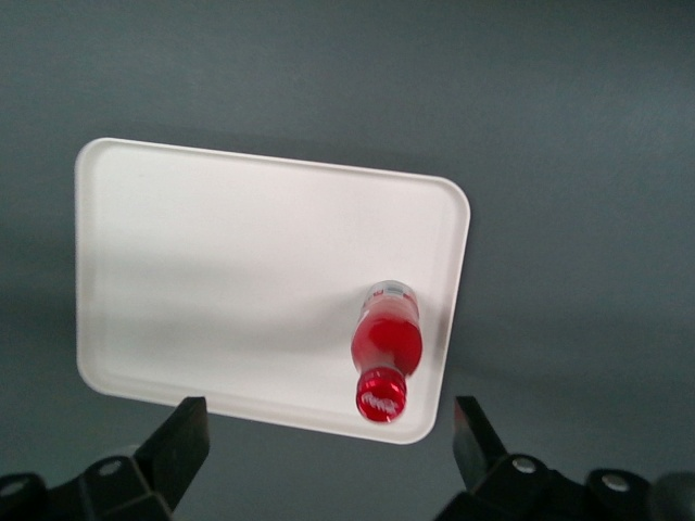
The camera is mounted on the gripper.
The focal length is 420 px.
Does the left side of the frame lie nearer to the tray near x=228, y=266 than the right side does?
yes
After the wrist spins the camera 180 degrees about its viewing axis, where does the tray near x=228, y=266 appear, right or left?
right
